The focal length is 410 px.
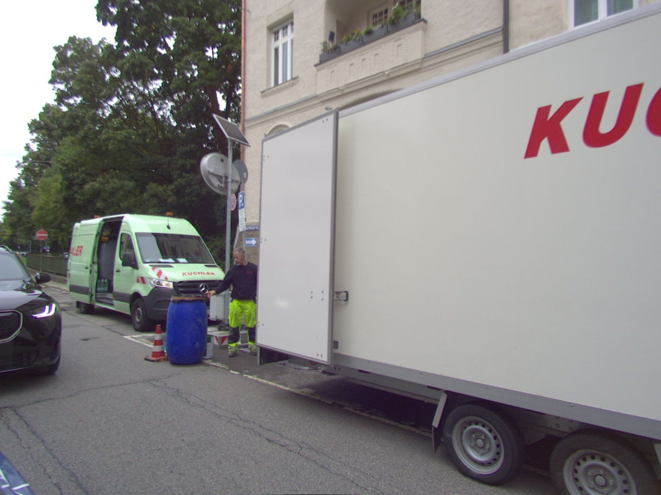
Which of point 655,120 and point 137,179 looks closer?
point 655,120

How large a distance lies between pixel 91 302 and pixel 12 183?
260ft

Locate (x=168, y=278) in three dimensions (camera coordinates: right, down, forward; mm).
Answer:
(-3263, 610, 8186)

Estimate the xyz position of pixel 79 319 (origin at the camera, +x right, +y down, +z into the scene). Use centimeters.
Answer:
(-630, 174, 1008)

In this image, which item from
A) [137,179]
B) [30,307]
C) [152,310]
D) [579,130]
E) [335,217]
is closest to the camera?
[579,130]

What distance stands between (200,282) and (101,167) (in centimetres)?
2075

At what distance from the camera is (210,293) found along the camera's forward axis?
778cm

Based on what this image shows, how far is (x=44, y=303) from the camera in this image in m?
4.77

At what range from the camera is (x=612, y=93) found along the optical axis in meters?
2.41

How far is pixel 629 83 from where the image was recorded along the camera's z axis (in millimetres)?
2371

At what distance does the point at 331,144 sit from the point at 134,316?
6.75 m

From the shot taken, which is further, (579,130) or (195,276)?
(195,276)

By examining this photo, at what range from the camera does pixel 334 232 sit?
3628 millimetres

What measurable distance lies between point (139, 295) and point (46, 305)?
12.5 ft

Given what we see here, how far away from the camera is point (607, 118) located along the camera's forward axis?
243cm

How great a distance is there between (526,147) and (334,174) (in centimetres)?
155

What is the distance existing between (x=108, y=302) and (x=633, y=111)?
10.9m

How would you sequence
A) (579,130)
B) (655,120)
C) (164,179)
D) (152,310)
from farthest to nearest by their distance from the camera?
(164,179), (152,310), (579,130), (655,120)

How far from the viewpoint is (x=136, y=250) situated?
8742 millimetres

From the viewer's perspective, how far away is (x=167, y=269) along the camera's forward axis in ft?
27.6

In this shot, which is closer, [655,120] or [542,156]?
[655,120]

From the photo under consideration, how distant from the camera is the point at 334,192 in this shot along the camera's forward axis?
366 cm

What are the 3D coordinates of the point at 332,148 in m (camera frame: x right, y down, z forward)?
(0.01, -0.88, 3.75)
